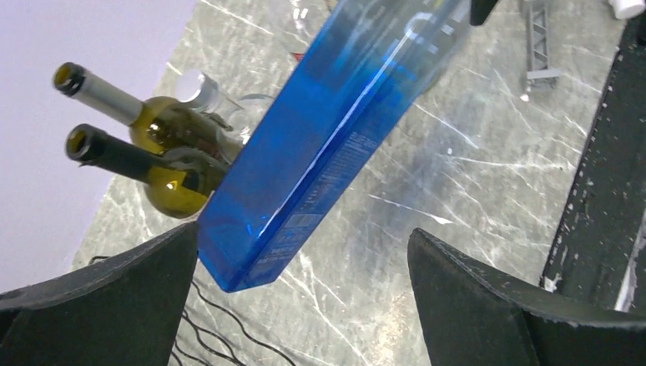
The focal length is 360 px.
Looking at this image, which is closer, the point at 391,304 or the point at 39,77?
the point at 391,304

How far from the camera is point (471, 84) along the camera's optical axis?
0.468 m

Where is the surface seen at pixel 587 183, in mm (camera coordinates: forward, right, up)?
(388, 283, -1)

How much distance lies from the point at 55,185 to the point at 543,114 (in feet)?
2.443

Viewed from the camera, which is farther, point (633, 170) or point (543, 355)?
point (633, 170)

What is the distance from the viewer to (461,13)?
0.208m

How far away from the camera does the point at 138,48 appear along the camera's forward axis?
659 millimetres

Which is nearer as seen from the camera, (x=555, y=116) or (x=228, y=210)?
(x=228, y=210)

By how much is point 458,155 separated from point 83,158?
0.393m

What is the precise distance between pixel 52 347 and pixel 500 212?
0.430 meters

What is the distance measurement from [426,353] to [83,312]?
0.400 meters

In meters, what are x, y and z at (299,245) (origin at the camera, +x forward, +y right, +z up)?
(0.265, -0.018, -0.046)

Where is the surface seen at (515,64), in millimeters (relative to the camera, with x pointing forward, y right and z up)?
(453, 240, 147)

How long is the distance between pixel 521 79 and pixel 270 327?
450mm

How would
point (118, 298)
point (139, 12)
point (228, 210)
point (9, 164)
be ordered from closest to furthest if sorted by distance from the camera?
point (118, 298), point (228, 210), point (9, 164), point (139, 12)

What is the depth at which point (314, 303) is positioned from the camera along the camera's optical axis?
46.4 centimetres

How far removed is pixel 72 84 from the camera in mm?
298

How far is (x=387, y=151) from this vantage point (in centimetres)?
48.5

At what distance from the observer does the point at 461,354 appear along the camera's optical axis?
9.4 cm

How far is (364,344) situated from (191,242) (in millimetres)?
348

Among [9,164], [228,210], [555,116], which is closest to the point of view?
[228,210]

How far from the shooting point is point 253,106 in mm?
385

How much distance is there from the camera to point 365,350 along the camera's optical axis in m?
0.424
